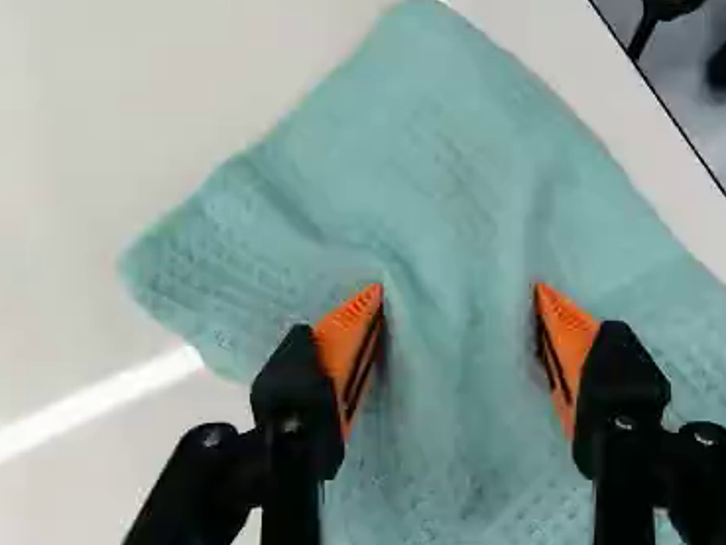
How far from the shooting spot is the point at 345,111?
22.1cm

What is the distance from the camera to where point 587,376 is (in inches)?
4.88

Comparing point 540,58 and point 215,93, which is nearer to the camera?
point 540,58

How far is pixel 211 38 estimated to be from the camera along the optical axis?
244 mm

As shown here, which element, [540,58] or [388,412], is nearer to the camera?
[388,412]

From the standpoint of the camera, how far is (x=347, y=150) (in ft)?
0.709

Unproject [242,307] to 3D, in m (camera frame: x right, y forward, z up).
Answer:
(-0.047, 0.206, -0.013)

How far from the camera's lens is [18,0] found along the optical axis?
269 mm

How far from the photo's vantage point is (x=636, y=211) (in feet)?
0.610

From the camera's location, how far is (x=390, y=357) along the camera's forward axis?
7.16 inches

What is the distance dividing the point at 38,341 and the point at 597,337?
225 millimetres

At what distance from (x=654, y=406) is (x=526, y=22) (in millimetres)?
192

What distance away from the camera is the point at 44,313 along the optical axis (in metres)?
0.231

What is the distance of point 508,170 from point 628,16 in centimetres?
113.6

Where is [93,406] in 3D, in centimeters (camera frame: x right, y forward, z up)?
(-10.6, 21.9, -5.2)

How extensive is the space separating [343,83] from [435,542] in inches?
7.65

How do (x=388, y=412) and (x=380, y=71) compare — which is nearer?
(x=388, y=412)

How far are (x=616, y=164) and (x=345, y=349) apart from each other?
0.472 ft

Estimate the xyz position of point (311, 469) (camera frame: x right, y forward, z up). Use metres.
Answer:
(-0.011, 0.123, -0.047)

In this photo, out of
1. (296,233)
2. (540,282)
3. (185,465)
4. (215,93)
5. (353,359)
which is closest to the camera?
(185,465)

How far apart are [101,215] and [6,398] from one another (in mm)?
82

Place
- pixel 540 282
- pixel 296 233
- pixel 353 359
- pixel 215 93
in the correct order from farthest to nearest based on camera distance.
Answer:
pixel 215 93 > pixel 296 233 > pixel 540 282 > pixel 353 359

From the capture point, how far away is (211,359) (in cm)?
20.7
